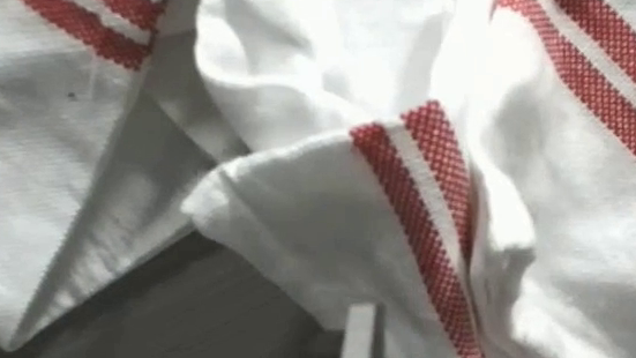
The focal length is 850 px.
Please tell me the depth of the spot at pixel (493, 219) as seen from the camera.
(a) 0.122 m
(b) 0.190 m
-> b
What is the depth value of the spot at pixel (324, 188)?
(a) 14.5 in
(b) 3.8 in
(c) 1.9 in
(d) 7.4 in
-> d
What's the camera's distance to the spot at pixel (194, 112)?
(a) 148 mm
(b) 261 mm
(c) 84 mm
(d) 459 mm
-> b
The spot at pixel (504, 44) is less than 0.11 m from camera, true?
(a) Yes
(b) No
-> b
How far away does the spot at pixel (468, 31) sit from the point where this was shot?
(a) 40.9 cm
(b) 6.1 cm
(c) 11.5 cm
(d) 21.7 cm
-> d
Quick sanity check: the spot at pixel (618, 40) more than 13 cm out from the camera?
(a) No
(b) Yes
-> b
